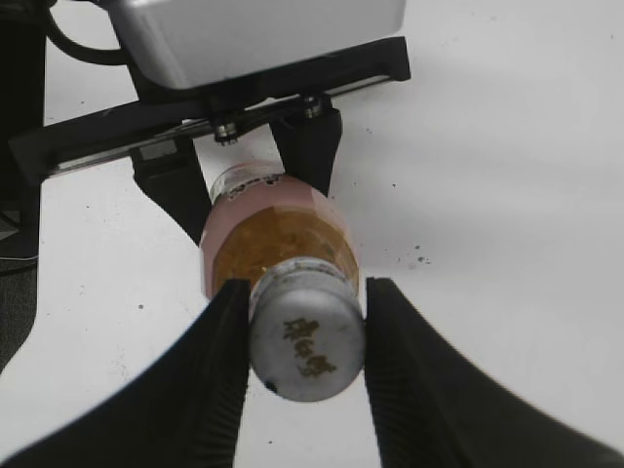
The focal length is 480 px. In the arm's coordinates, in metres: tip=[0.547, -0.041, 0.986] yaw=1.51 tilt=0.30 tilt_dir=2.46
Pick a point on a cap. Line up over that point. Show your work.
Cap: pixel (306, 341)
Spot straight below the gripper: (309, 316)
Offset right in the image ≈ -0.003 m
Offset up in the image ≈ -0.002 m
Image right, in the arm's axes = (cos(yaw), sin(yaw)) = (cos(1.51), sin(1.51)) = (0.061, 0.998)
Image up, in the arm's axes = (-sin(yaw), cos(yaw)) = (-0.998, 0.061)
Move = offset right × image right + offset up × image up = -0.003 × (0.061, 0.998) + (-0.002) × (-0.998, 0.061) = (0.002, -0.003) m
Target = tip + move = (0.547, -0.041) + (0.002, -0.003) = (0.549, -0.044) m
Distance to move = √(0.002² + (-0.003)²) = 0.004 m
Lined up before the move (within 0.02 m)? 0.004 < 0.02, so yes
